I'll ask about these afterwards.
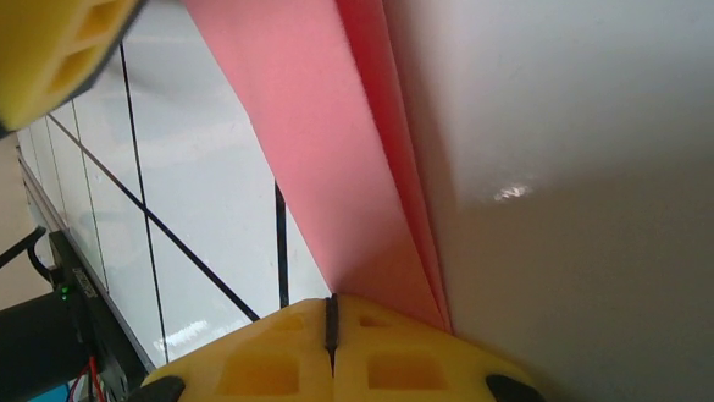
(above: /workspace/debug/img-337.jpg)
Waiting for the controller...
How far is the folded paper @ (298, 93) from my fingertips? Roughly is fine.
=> I estimate 2 in.
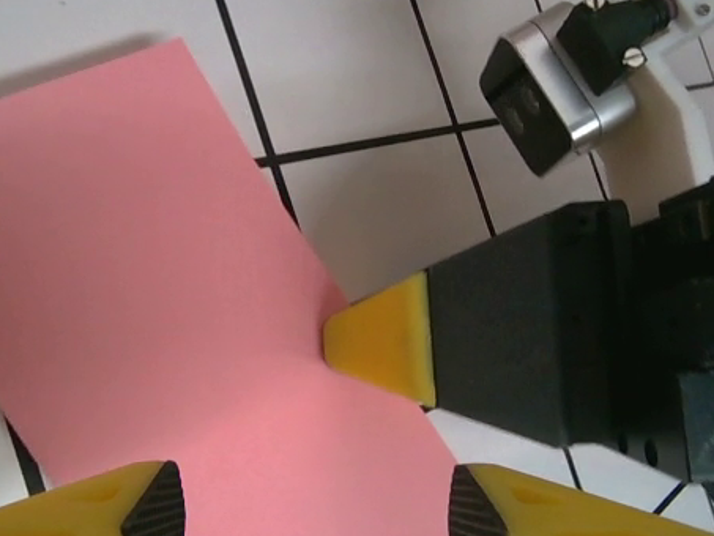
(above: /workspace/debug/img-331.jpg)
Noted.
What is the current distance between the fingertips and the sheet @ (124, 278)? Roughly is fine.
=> My estimate: 4 in.
